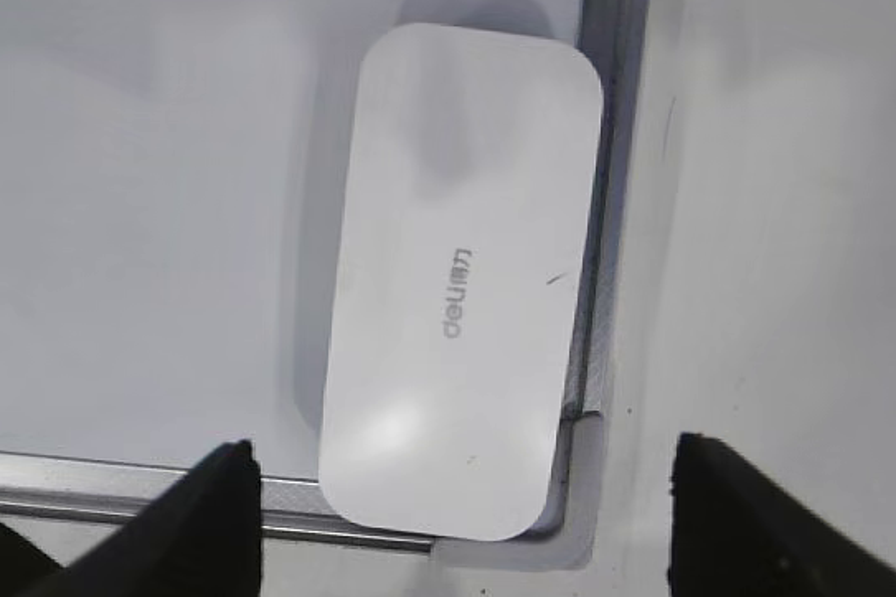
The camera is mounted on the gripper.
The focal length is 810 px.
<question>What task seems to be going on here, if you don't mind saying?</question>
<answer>The gripper seems to be positioned to pick up, or to have just put down, the rounded object between its fingers.</answer>
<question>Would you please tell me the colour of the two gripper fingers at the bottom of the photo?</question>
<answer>Black</answer>
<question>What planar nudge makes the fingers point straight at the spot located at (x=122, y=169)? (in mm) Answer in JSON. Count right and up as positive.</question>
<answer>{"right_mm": -96, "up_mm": 16}</answer>
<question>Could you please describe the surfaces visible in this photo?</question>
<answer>There is a smooth, pale panel with a metallic frame and a grey corner piece, next to another pale surface with a few marks.</answer>
